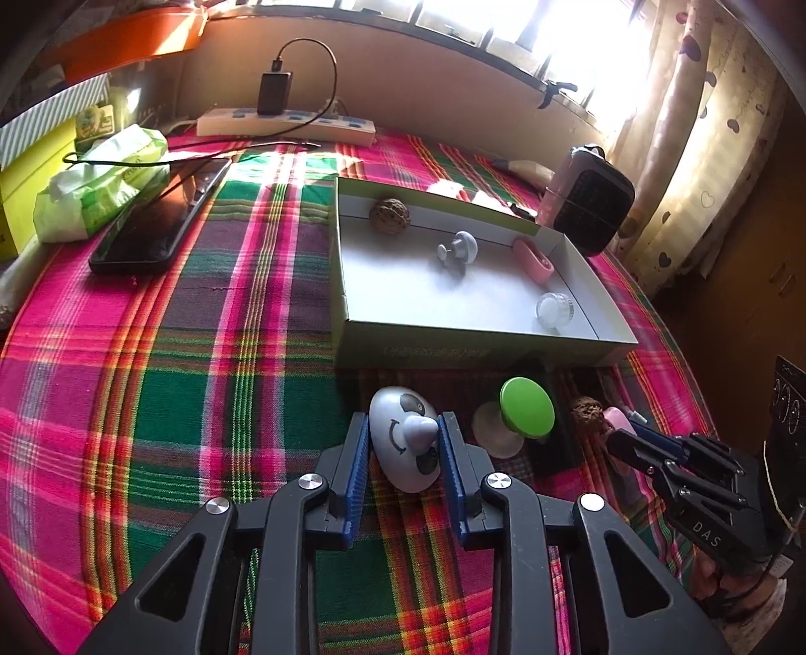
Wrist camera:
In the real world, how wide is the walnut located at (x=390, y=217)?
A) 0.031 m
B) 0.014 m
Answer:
A
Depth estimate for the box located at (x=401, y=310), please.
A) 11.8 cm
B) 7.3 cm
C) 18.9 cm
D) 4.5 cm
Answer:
C
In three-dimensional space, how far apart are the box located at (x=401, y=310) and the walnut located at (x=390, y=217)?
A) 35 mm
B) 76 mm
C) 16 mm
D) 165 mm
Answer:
B
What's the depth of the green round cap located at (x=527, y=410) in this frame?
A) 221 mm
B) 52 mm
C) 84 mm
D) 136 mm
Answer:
D
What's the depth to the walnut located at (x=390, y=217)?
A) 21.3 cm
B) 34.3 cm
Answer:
A
